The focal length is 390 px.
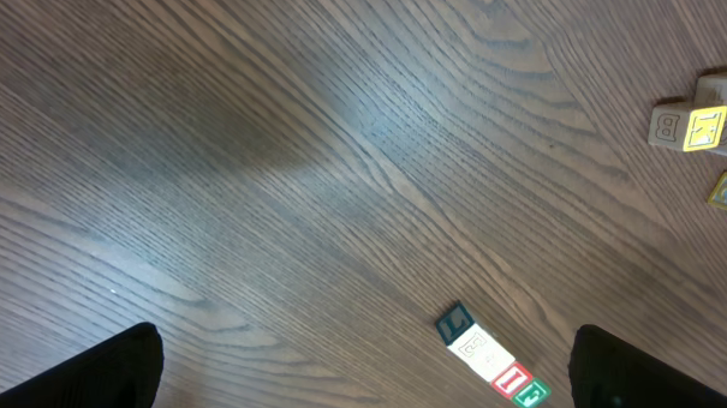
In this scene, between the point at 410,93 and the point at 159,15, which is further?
the point at 410,93

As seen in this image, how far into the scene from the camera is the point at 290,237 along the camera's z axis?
0.275m

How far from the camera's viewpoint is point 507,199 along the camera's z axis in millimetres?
300

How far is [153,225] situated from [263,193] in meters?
0.074

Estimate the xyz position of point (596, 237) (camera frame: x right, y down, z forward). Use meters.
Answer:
(0.198, 0.028, 0.330)

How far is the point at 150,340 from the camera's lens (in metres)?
0.083

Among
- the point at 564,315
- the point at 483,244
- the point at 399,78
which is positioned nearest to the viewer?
the point at 399,78

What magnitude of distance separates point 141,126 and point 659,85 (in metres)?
0.363

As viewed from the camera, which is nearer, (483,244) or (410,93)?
(410,93)

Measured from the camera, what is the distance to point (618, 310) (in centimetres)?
36.6

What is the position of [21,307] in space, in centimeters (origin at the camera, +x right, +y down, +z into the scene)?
(-22.8, 6.9, 25.5)

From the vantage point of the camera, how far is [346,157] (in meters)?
0.264

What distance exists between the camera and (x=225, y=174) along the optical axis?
9.91 inches

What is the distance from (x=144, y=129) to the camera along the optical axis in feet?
0.764

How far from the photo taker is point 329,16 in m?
0.233

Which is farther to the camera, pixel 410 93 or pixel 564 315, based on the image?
pixel 564 315

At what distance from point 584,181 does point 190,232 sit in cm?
29.7

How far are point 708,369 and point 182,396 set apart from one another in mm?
537

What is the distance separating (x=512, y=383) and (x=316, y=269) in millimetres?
195

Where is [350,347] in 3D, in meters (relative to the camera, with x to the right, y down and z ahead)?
(-0.011, 0.118, 0.319)

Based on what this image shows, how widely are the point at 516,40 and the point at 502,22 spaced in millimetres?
15

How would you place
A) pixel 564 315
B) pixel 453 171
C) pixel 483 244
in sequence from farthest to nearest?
pixel 564 315, pixel 483 244, pixel 453 171

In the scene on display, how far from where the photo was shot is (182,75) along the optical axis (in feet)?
0.746
